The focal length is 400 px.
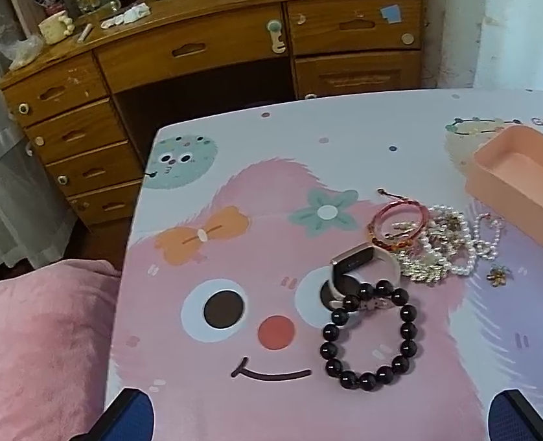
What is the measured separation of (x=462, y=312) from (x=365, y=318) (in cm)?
9.0

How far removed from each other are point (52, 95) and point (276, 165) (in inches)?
33.50

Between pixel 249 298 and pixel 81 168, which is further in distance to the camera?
pixel 81 168

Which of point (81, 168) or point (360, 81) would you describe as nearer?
point (360, 81)

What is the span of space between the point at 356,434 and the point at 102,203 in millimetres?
1237

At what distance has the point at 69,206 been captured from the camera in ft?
4.58

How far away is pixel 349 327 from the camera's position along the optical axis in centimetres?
33.6

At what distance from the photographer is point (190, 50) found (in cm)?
93.7

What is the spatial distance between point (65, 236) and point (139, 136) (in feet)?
1.71

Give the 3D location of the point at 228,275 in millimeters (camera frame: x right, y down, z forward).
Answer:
(-44, 55, 398)

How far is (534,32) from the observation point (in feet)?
1.74

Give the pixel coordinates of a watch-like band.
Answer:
(357, 261)

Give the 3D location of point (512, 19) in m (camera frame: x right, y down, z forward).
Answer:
(0.390, -0.366, 0.530)

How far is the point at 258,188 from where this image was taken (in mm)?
476

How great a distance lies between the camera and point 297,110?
0.58m

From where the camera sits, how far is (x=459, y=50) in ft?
2.36

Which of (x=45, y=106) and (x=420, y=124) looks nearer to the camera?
(x=420, y=124)

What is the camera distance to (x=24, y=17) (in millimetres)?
1006

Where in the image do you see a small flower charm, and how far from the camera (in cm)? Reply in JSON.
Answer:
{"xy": [497, 276], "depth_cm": 34.0}

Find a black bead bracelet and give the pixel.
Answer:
(371,337)
